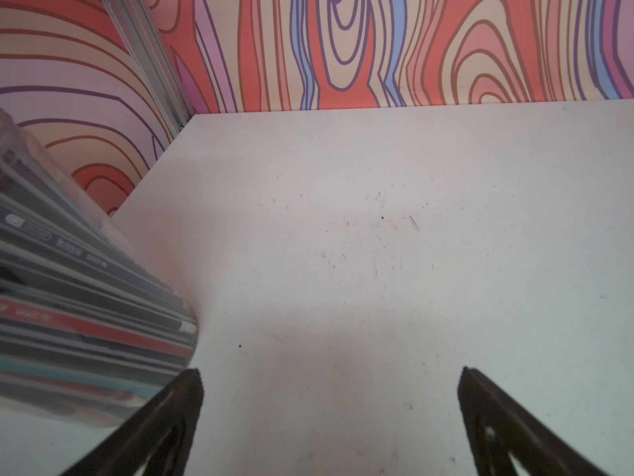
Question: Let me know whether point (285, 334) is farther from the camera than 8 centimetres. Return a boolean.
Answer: True

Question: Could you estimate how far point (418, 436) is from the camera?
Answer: 14.4 centimetres from the camera.

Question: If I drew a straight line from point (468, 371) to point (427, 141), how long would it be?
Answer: 28.1 centimetres

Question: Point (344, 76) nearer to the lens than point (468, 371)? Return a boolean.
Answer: False

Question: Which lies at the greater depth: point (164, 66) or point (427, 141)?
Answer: My answer is point (164, 66).

